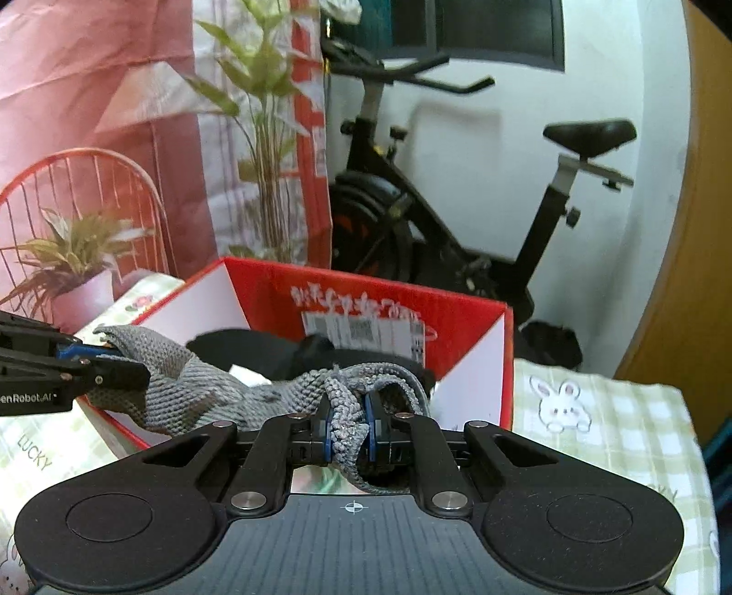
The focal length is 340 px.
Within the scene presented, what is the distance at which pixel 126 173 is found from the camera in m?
0.497

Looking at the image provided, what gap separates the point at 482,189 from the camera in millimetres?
1049

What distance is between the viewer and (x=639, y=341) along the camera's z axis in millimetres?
444

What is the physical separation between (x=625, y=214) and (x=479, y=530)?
46.35 inches

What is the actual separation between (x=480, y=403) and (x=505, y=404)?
34mm

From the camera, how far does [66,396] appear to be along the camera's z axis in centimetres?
12.2

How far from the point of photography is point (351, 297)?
325 millimetres

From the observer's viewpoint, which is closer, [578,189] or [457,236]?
[578,189]

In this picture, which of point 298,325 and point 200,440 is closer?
point 200,440

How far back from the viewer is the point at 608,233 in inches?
33.34

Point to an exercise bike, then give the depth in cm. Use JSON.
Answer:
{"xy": [428, 221], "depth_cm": 95.0}

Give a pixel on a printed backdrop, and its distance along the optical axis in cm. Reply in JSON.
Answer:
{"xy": [114, 115], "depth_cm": 42.1}

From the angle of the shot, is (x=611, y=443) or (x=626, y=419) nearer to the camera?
(x=611, y=443)

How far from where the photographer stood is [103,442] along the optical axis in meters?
0.291

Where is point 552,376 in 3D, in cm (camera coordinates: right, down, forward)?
(25.8, 7.3, 37.9)

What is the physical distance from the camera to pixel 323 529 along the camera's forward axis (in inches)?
1.93

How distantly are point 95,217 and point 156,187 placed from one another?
14.0 cm

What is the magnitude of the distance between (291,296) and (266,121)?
59.2 centimetres

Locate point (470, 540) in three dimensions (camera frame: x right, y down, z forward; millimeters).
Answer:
(19, 36, 45)
